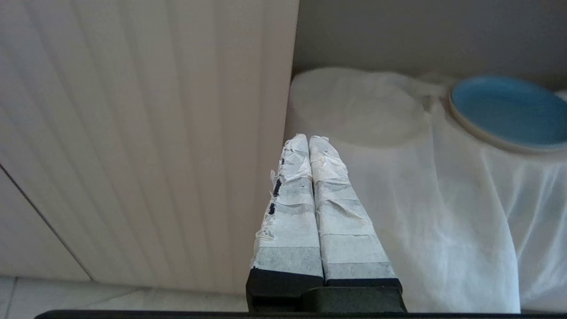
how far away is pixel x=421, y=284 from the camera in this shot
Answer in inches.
~15 in.
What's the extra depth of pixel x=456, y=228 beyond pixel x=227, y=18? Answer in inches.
~6 in.
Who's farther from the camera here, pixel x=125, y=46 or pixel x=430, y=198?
Pixel x=430, y=198.
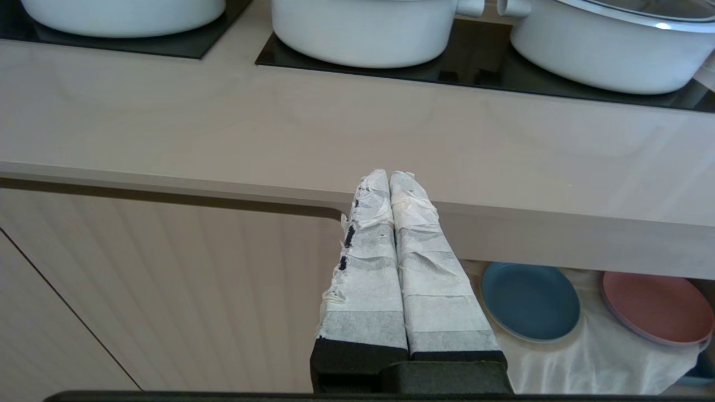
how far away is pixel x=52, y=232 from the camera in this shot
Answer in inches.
~16 in.
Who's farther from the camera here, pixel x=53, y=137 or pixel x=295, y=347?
Pixel x=295, y=347.
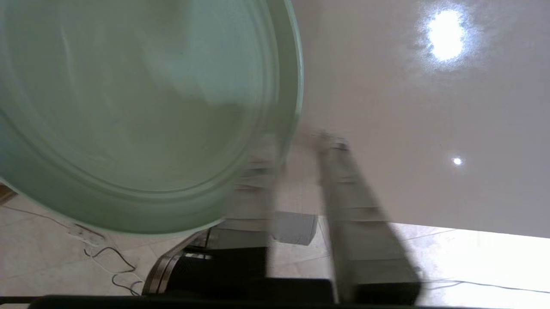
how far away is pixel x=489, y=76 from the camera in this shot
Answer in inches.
~6 in.
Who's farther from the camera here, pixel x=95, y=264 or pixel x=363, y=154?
Pixel x=95, y=264.
